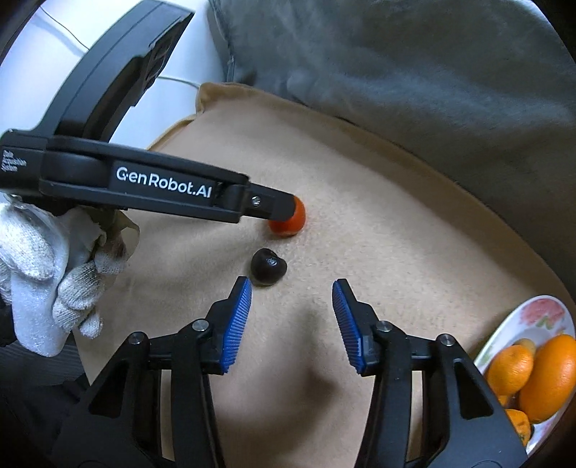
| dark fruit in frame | yes |
